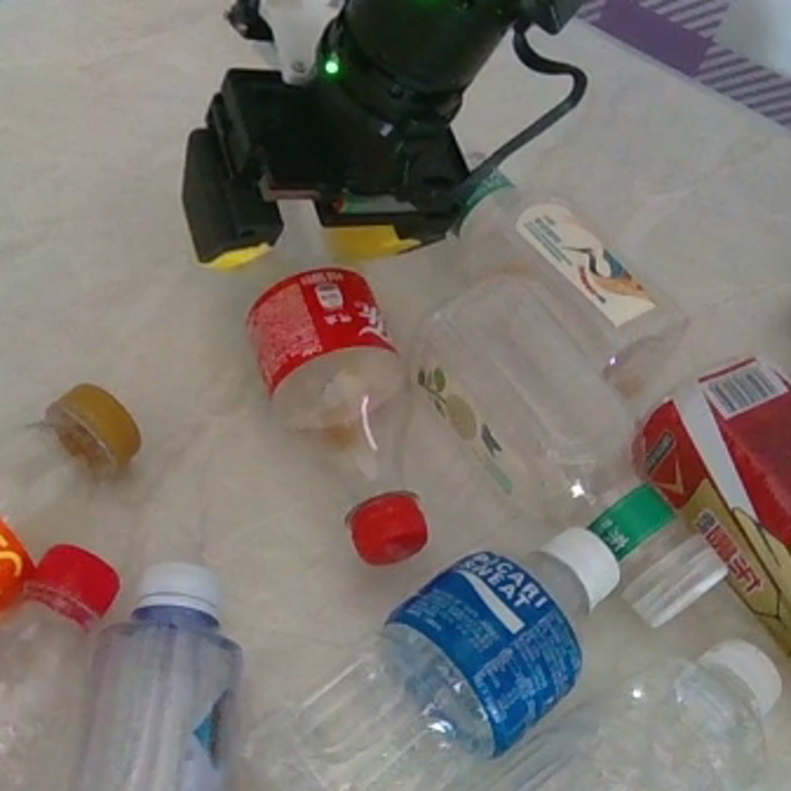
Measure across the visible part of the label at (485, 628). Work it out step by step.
Real size ~ 6.2 cm
Edges: (441, 573), (551, 710)
Size in the image = sqrt((551 - 441)**2 + (710 - 573)**2) = 176 px
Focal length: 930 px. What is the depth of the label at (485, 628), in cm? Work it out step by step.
Depth = focal length * real size / size in the image = 930 * 6.2 / 176 = 32.8 cm
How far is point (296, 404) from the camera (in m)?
0.405
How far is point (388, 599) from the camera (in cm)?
39.3
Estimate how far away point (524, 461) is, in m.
0.392
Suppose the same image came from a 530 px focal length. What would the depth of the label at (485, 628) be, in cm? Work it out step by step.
Depth = focal length * real size / size in the image = 530 * 6.2 / 176 = 18.7 cm
